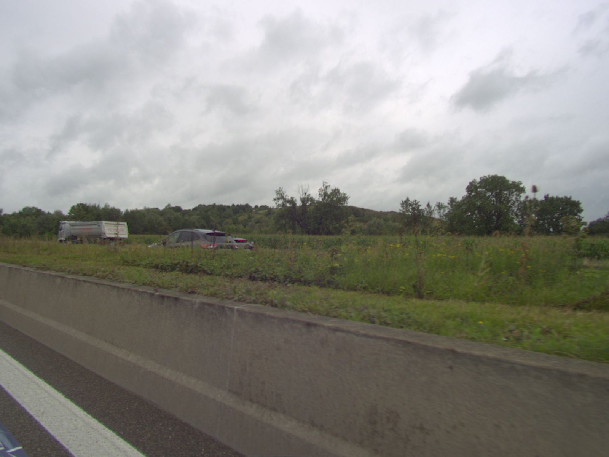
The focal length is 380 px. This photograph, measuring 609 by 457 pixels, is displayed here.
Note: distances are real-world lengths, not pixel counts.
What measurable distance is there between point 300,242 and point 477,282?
2.60m

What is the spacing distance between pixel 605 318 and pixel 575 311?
8.7 inches

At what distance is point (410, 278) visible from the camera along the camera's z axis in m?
3.91

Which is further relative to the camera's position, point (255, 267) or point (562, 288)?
point (255, 267)

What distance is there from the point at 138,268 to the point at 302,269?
10.6ft

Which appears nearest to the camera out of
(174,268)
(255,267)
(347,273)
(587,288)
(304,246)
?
(587,288)

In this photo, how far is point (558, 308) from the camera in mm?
2804

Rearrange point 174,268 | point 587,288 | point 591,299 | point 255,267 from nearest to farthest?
point 591,299, point 587,288, point 255,267, point 174,268

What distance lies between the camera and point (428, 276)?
13.0ft

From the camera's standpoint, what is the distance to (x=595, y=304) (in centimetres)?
285

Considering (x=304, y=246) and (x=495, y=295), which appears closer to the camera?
(x=495, y=295)

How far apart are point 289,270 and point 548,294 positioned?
3.07 m

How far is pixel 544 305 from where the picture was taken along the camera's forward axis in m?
3.03

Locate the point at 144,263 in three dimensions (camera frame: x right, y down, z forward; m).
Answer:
(-2.92, 0.63, 6.79)

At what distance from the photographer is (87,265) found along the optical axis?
6931 mm

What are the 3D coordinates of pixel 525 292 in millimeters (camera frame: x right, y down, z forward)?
(1828, 518, 3250)

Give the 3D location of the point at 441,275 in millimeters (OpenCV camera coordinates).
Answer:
(1355, 452, 3844)

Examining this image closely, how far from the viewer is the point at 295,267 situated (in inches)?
188

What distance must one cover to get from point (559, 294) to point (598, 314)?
0.48 m

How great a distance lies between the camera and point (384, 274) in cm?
409

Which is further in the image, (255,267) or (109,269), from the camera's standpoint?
(109,269)

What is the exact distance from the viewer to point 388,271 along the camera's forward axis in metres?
4.56

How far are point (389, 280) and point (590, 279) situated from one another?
1.65 m
